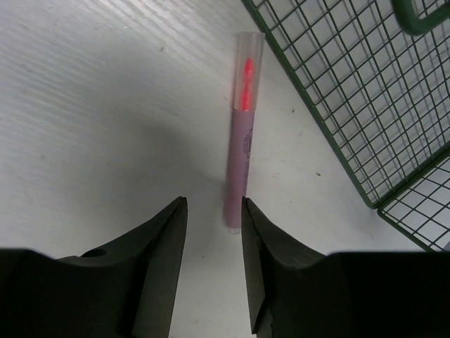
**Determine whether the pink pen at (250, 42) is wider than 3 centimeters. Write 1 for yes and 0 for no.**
0

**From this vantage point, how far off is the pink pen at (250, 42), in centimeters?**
Roughly 13.8 centimeters from the viewpoint.

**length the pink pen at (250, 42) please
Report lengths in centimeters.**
That's around 12.4 centimeters.

